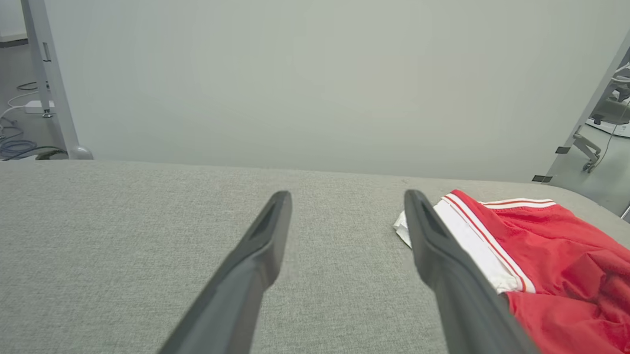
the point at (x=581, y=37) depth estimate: 57.2cm
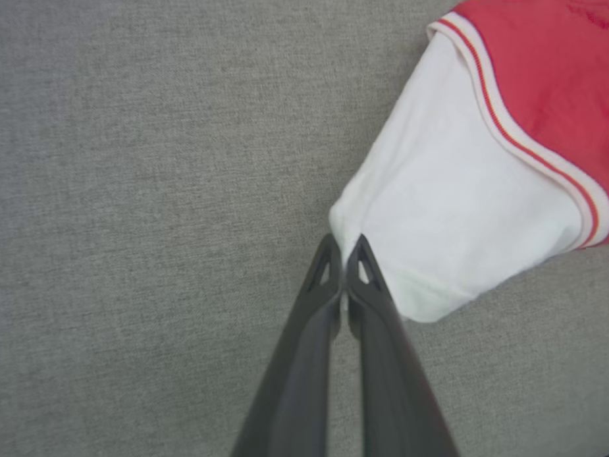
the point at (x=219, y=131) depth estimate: 14.8cm
